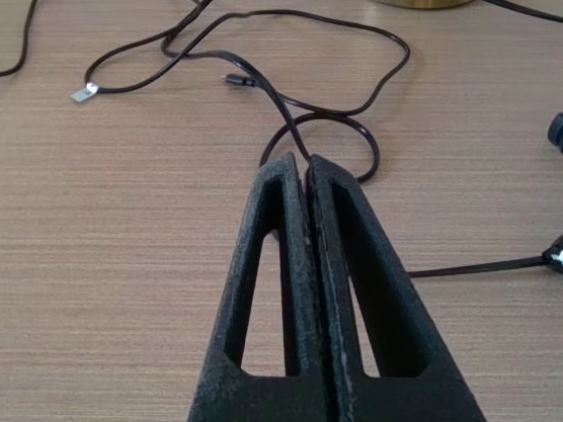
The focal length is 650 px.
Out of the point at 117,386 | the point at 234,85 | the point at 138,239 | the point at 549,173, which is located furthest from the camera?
the point at 234,85

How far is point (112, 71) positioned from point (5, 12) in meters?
0.121

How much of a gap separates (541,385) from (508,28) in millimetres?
287

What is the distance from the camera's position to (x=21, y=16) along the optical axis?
0.490m

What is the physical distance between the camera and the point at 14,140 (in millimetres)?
399

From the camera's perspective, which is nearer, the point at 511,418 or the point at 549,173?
the point at 511,418

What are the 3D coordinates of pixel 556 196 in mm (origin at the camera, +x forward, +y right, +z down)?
(383, 156, -9)

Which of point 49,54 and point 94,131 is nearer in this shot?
point 94,131

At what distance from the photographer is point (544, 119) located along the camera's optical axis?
0.427 metres

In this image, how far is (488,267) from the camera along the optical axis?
0.345 m

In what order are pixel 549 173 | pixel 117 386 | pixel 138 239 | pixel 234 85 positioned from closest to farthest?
pixel 117 386
pixel 138 239
pixel 549 173
pixel 234 85

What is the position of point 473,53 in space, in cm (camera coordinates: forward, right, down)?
(47.1, 13.5, -11.3)

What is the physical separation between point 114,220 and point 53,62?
0.524 ft

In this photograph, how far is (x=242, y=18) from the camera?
0.496 metres

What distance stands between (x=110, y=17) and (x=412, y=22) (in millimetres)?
228

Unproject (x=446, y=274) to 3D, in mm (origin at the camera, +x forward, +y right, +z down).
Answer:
(342, 83, 32)

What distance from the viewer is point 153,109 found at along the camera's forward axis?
421 millimetres

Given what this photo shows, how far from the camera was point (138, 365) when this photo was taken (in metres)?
0.302

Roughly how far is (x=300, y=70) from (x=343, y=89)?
0.035m

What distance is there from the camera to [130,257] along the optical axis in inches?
13.50

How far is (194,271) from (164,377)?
0.199ft

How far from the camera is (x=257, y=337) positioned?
0.308 m

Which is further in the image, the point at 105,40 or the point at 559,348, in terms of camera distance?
the point at 105,40
